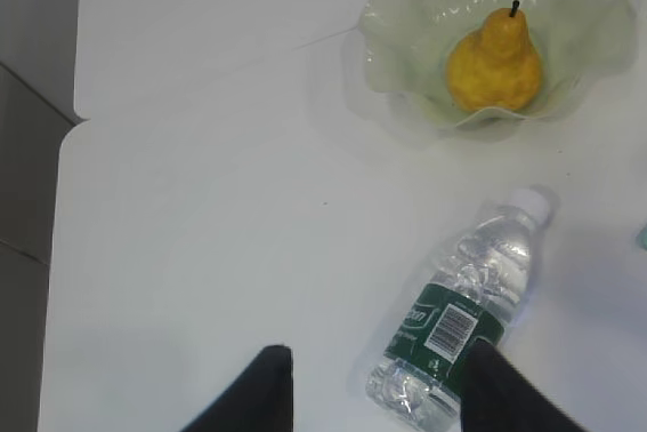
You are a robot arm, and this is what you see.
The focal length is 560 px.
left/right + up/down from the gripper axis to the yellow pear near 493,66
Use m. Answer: Move the gripper 0.092 metres to the right and 0.039 metres up.
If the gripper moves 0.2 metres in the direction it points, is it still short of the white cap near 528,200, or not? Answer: Yep
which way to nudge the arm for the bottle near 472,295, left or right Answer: Confirmed: right.
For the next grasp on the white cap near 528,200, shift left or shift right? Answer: Right, no doubt.
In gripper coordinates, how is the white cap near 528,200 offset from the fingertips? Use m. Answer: The hand-frame displacement from the fingertips to the white cap near 528,200 is 0.108 metres to the right, 0.043 metres down and 0.270 metres forward.
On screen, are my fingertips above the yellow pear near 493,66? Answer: Nope.
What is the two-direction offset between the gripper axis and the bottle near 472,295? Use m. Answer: The alignment correction needed for the bottle near 472,295 in the tool frame is 0.064 metres to the right and 0.089 metres down.
